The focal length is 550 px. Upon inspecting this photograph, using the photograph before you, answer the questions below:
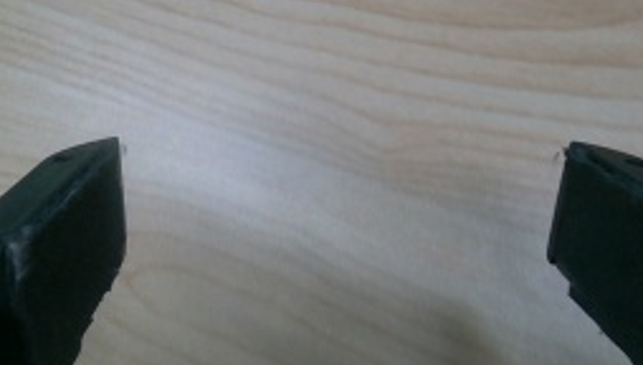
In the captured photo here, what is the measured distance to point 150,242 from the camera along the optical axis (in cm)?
13.9

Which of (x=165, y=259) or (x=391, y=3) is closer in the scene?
(x=165, y=259)

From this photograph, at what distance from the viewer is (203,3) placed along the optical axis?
0.582 feet

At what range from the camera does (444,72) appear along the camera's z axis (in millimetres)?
161

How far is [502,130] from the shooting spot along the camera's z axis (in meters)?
0.151

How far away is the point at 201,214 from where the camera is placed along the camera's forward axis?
14.2 centimetres

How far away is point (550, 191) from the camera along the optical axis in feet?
0.467

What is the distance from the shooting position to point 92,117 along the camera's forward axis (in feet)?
0.517

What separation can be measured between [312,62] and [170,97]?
4.4 cm

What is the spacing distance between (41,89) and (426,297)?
0.420 ft

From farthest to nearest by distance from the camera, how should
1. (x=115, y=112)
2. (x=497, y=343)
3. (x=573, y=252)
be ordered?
1. (x=115, y=112)
2. (x=497, y=343)
3. (x=573, y=252)

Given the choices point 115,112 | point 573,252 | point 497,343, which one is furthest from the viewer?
point 115,112

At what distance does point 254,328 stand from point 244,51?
0.084 meters

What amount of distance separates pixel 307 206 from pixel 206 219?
2.6 cm

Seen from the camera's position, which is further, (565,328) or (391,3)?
(391,3)

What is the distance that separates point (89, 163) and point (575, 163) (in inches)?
3.04

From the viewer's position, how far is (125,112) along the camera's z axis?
0.158 metres

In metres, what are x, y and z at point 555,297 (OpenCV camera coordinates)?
(0.053, 0.026, 0.130)

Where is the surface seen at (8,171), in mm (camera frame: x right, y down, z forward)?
(-89, -3, 150)

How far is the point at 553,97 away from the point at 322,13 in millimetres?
73

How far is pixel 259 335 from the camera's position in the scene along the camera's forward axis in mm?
128

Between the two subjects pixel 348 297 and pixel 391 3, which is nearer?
pixel 348 297

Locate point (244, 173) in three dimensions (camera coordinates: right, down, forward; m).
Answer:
(-0.021, -0.003, 0.147)
